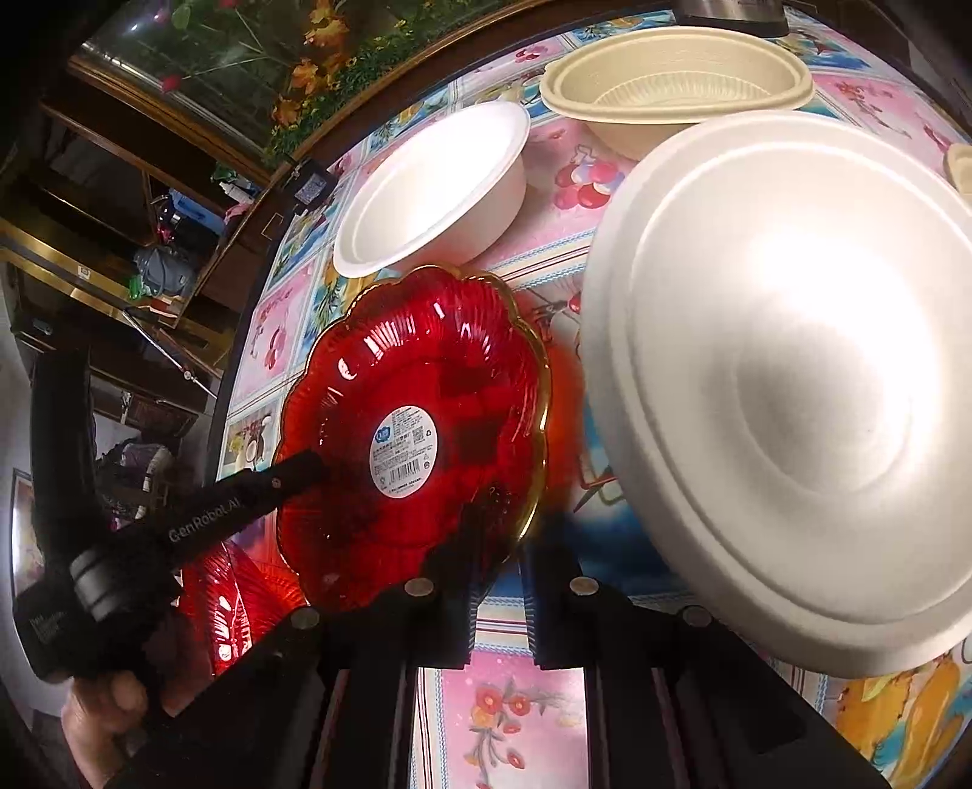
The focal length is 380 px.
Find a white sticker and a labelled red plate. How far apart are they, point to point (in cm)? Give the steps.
White sticker: at (406, 439), depth ≈ 16.7 cm
Labelled red plate: at (420, 398), depth ≈ 16.9 cm
Difference in the image plane ≈ 2.0 cm
Depth difference = 16.9 - 16.7 = 0.2 cm
Distance = √(difference in the image plane² + depth difference²) = √(2.0² + 0.2²) = 2.0 cm
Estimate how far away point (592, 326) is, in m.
0.078
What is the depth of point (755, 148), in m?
0.071
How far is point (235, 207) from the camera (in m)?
0.999
